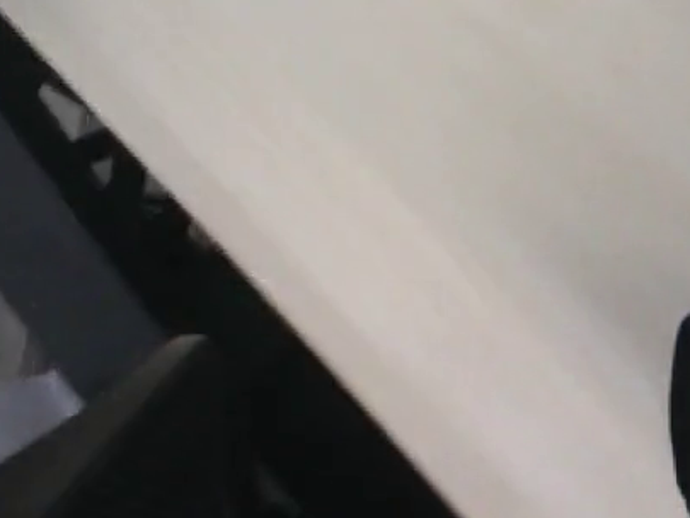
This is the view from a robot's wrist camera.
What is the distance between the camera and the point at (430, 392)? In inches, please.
10.5in
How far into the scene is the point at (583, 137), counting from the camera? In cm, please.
20.7cm
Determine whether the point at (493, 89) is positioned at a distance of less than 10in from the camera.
yes
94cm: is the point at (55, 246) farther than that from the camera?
no
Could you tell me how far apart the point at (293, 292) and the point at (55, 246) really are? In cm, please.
15.0cm
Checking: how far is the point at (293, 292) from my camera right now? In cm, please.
29.6cm
